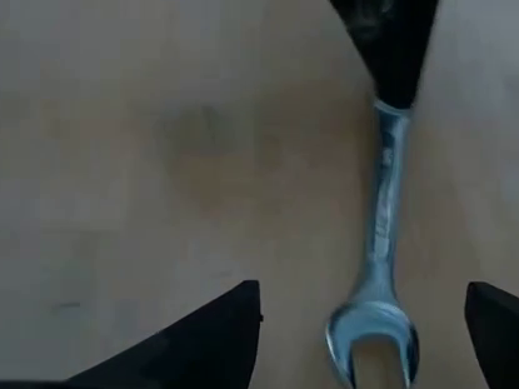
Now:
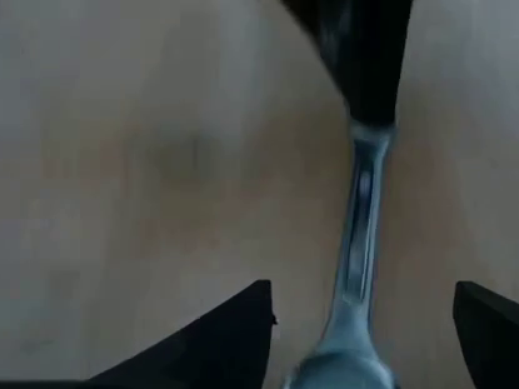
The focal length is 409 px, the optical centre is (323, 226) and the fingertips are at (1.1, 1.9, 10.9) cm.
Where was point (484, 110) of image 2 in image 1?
[472, 97]
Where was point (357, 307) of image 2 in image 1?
[382, 265]
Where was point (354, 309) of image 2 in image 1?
[379, 267]
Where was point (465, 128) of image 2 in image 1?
[457, 112]
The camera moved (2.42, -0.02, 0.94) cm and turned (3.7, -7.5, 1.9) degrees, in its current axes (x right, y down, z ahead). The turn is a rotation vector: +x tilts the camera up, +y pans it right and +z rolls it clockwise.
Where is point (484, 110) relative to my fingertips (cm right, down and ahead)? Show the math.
Same point in image 1: (472, 97)
Lens distortion: small
Without the rotation = (472, 97) rotated by (-3.7, 7.5, -1.9) degrees = (528, 113)
Parallax in x = 528 - 484 = 44 px
Pixels from centre = 528 - 323 = 205 px
Depth = (focal length * move right - pixels from centre * move ahead) / parallax = (409 * 2.42 - 205 * 0.94) / 44 = (989.78 - 192.7) / 44 = 797.08 / 44 = 18.1 cm
Right of the camera = (x - centre x) * depth / focal length = (484 - 323) * 18.1 / 409 = 7.1 cm
Down from the camera = (y - centre y) * depth / focal length = (110 - 226) * 18.1 / 409 = -5.1 cm
From the fingertips = (right, down, depth) - fingertips = (7.1, -5.1, 18.1) - (1.1, 1.9, 10.9) = (6.0, -7.0, 7.2) cm
Would the fingertips close on that exact spot? no
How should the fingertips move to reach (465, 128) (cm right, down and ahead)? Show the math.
Same point in image 1: (457, 112)
Lens distortion: small
Without the rotation = (457, 112) rotated by (-3.7, 7.5, -1.9) degrees = (513, 129)
Parallax in x = 513 - 465 = 48 px
Pixels from centre = 513 - 323 = 190 px
Depth = (focal length * move right - pixels from centre * move ahead) / parallax = (409 * 2.42 - 190 * 0.94) / 48 = (989.78 - 178.6) / 48 = 811.18 / 48 = 16.9 cm
Right of the camera = (x - centre x) * depth / focal length = (465 - 323) * 16.9 / 409 = 5.9 cm
Down from the camera = (y - centre y) * depth / focal length = (128 - 226) * 16.9 / 409 = -4.0 cm
From the fingertips = (right, down, depth) - fingertips = (5.9, -4.0, 16.9) - (1.1, 1.9, 10.9) = (4.8, -5.9, 6.0) cm
Would the fingertips close on that exact spot? no
